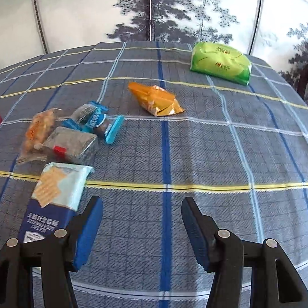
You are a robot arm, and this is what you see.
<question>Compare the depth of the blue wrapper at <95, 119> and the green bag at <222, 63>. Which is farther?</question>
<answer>I think the green bag.</answer>
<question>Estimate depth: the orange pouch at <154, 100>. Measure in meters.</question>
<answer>The depth is 0.225 meters.</answer>
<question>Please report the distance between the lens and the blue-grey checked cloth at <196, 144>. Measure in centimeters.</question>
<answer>Somewhere near 21.1 centimeters.</answer>
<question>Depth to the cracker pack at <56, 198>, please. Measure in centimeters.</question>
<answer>It's about 15.5 centimeters away.</answer>
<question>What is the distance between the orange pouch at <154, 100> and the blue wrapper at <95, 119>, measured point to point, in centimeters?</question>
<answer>8.3 centimeters</answer>
